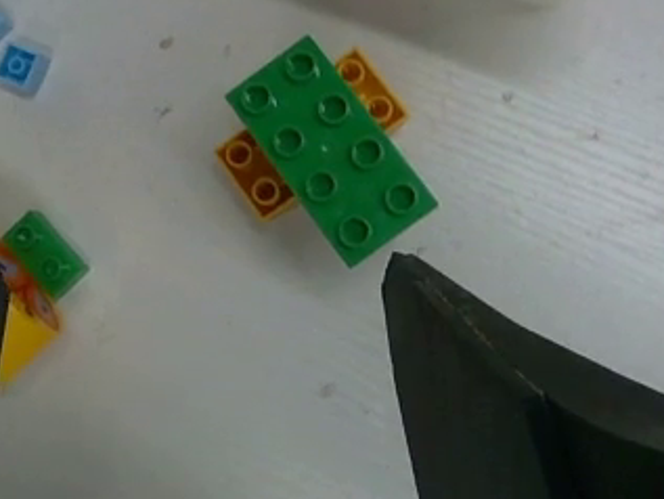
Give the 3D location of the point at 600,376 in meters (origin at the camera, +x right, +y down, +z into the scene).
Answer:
(0.029, 0.014, 0.097)

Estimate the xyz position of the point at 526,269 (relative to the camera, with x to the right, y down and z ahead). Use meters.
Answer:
(0.067, 0.006, 0.303)

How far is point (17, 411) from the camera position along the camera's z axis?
1.013 ft

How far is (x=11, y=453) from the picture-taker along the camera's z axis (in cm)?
30.8

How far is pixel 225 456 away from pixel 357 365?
58mm

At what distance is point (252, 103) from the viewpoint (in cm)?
25.5

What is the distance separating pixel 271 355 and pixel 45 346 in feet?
0.26

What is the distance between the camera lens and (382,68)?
1.008 feet

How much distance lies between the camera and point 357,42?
1.010ft

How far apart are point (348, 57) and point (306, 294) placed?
3.41 inches

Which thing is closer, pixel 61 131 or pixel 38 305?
pixel 38 305

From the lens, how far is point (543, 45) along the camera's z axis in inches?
12.01

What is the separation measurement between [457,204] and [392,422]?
0.08m

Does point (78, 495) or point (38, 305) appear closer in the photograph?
point (38, 305)

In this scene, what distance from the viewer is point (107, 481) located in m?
0.31

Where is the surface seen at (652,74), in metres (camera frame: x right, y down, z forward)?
(0.112, -0.062, 0.303)

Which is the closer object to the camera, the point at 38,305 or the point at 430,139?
the point at 38,305

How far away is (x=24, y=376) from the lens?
0.31m

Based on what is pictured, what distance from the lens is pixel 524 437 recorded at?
0.288ft

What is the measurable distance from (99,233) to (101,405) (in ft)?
0.21

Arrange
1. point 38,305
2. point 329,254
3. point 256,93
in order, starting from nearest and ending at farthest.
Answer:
point 256,93, point 38,305, point 329,254

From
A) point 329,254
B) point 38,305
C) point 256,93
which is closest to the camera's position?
point 256,93

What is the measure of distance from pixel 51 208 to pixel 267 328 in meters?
0.10
